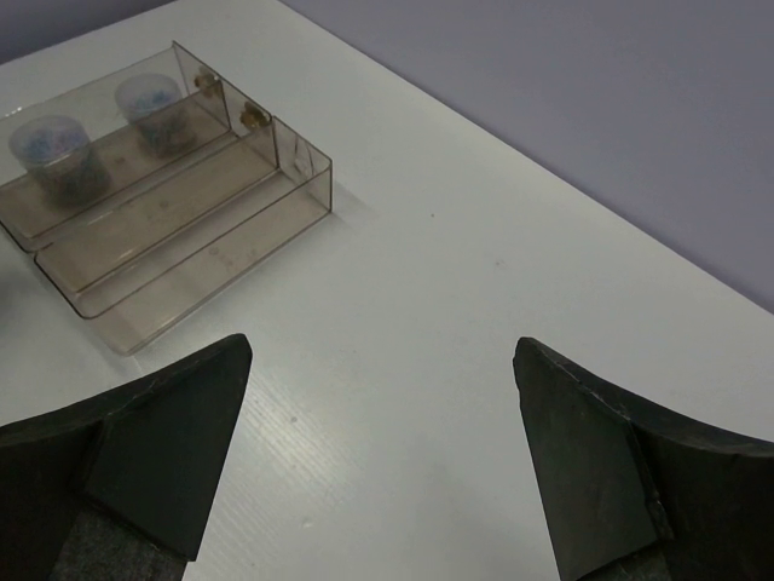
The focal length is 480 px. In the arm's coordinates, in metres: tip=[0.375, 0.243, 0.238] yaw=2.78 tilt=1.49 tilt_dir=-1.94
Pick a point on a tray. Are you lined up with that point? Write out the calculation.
Tray: pixel (140, 223)
Going straight down, the gripper lands at: (364, 497)
Offset right in the image ≈ -0.201 m
Offset up in the image ≈ 0.203 m
Image right, in the arm's axes = (cos(yaw), sin(yaw)) = (cos(2.78), sin(2.78)) = (-0.935, 0.354)
Image up, in the arm's axes = (-sin(yaw), cos(yaw)) = (-0.354, -0.935)
Move = offset right × image right + offset up × image up = -0.201 × (-0.935, 0.354) + 0.203 × (-0.354, -0.935) = (0.116, -0.261) m
Target = tip + move = (0.375, 0.243) + (0.116, -0.261) = (0.491, -0.018) m
Distance to move = √(0.116² + (-0.261)²) = 0.286 m
Lined up (within 0.02 m)? 0.286 ≥ 0.02, so no
